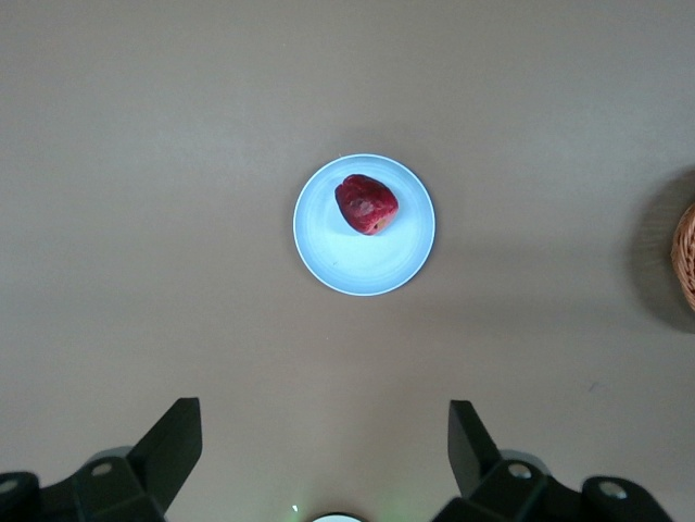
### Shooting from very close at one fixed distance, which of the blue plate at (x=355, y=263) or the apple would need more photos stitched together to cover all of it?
the blue plate

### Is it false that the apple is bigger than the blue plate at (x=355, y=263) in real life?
yes

